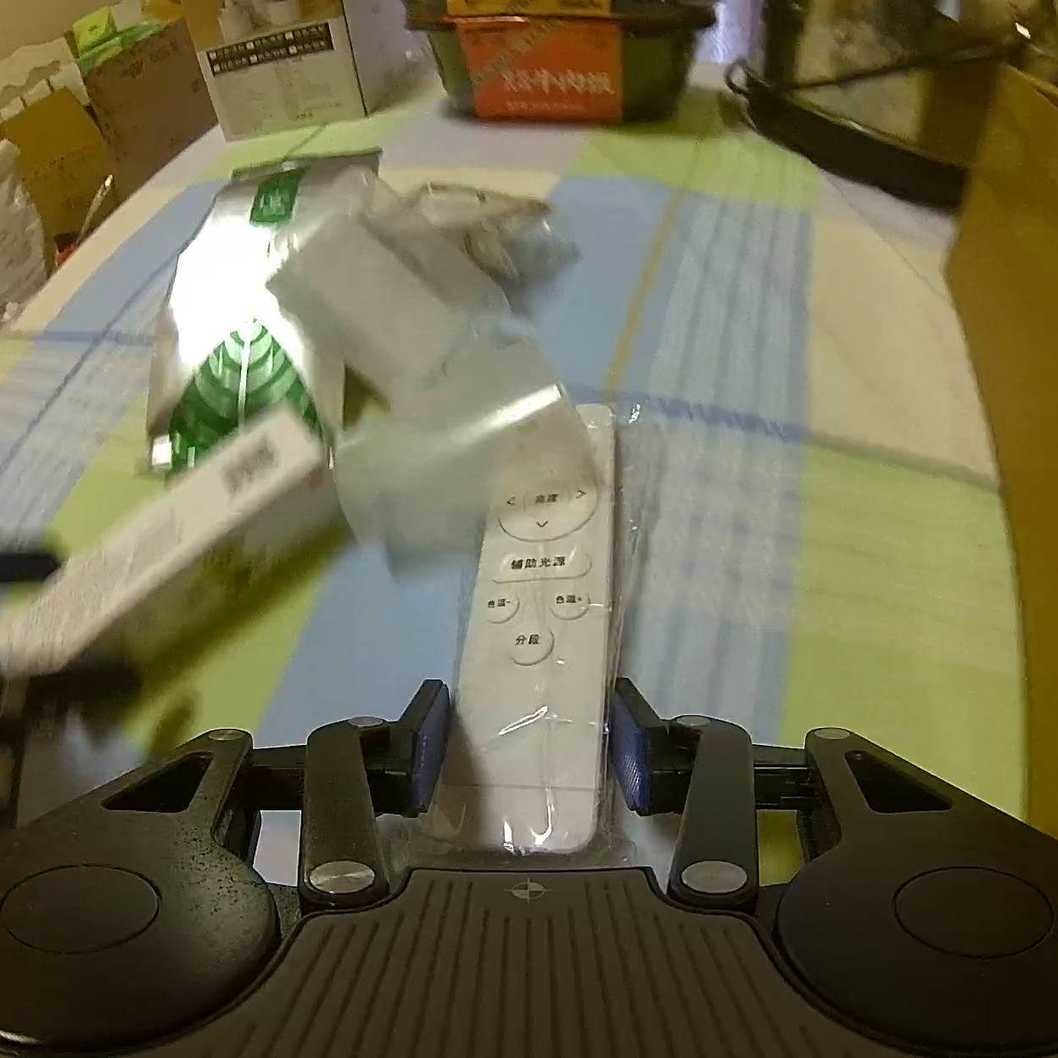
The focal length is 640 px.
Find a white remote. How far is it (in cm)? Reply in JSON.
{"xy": [521, 780], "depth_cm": 12.3}
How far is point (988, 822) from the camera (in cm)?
5.5
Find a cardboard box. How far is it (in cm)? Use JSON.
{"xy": [1054, 336], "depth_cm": 15.5}
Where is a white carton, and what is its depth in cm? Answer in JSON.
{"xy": [191, 554], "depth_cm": 16.1}
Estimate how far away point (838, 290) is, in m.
0.258
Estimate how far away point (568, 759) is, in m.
0.124
